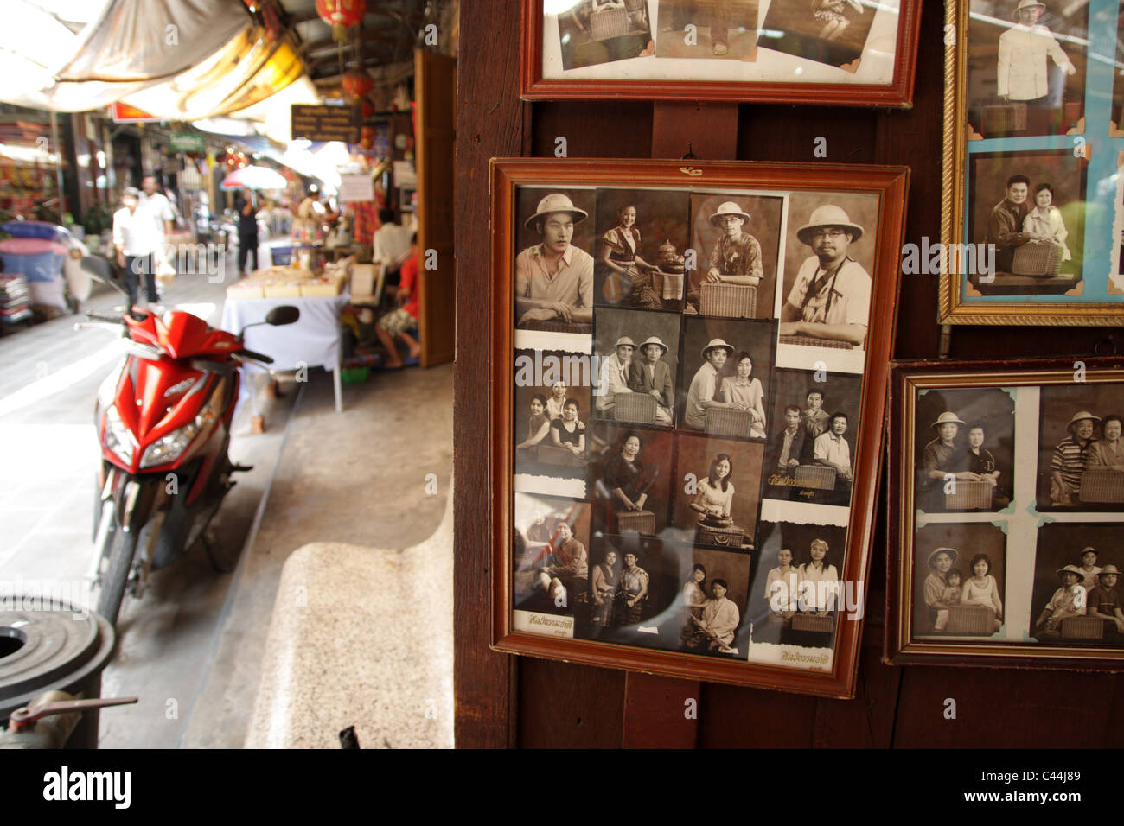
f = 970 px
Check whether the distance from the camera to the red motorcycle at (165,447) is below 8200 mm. yes
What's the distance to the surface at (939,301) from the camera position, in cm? 145.9 cm
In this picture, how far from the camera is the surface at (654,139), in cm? 147.7 cm
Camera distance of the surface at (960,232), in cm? 143.7 cm
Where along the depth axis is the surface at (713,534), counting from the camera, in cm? 154.4 cm
